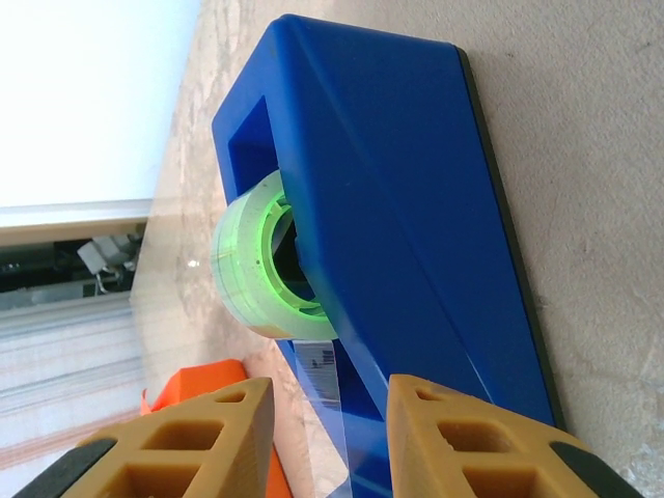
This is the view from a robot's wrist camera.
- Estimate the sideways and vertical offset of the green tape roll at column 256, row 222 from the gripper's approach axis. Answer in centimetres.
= left by 1.8 and up by 3.4
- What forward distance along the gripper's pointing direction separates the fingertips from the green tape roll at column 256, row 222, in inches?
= 0.8
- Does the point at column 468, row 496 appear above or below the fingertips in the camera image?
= below
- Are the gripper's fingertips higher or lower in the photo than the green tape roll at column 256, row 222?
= lower
